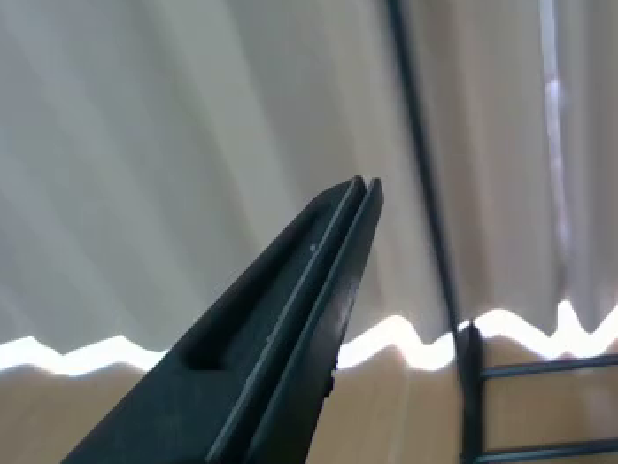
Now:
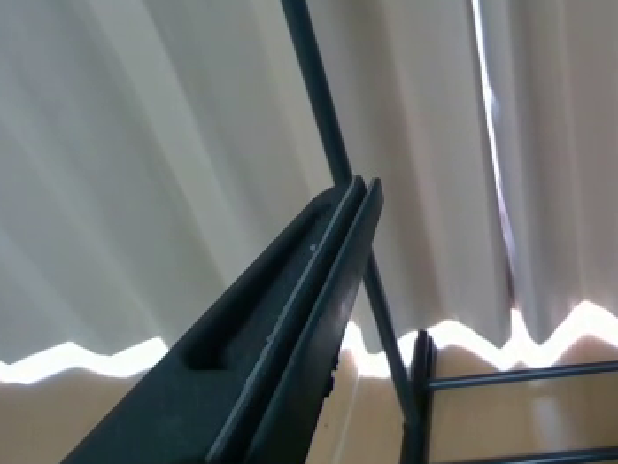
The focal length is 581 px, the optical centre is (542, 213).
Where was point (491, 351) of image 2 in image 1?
[539, 341]
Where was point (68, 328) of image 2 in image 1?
[118, 321]
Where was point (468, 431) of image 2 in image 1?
[521, 418]
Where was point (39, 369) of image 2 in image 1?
[87, 362]
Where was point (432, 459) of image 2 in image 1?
[489, 445]
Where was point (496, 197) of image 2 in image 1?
[554, 188]
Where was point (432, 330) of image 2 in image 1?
[481, 320]
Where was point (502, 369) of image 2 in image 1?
[549, 359]
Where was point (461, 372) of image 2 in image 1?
[512, 361]
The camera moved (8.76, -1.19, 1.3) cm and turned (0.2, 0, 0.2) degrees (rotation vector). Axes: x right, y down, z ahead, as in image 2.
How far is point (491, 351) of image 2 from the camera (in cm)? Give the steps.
In image 1: (539, 341)
Lens distortion: small
Corrected for the turn = (539, 341) rotated by (-0.2, 0, -0.2) degrees = (539, 343)
Shift in x = 539 − 491 = 48 px
Pixels from centre = 539 − 542 = -3 px
Depth = (focal length × move right − pixels from centre × move ahead) ÷ shift = (581 × 8.76 − (-3) × 1.3) ÷ 48 = (5089.56 − (-3.9)) ÷ 48 = 5093.46 ÷ 48 = 106.1 cm
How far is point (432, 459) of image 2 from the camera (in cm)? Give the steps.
In image 1: (489, 445)
Lens distortion: small
Corrected for the turn = (489, 445) rotated by (-0.2, 0, -0.2) degrees = (490, 448)
Shift in x = 490 − 432 = 58 px
Pixels from centre = 490 − 542 = -52 px
Depth = (focal length × move right − pixels from centre × move ahead) ÷ shift = (581 × 8.76 − (-52) × 1.3) ÷ 58 = (5089.56 − (-67.6)) ÷ 58 = 5157.16 ÷ 58 = 88.9 cm
